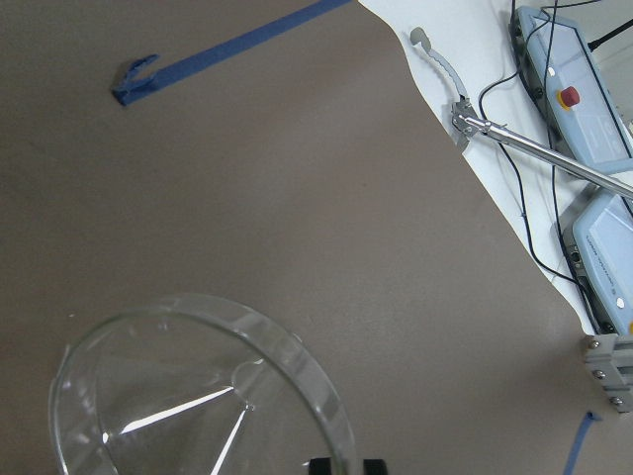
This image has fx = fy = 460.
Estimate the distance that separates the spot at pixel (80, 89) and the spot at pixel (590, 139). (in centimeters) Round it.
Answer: 75 cm
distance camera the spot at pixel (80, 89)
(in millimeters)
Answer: 227 mm
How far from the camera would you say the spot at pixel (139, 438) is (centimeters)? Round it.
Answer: 20 cm
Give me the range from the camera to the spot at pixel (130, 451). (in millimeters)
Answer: 197 mm
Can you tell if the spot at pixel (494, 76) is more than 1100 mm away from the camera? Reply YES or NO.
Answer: NO
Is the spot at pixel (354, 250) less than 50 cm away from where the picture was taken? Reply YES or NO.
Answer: YES
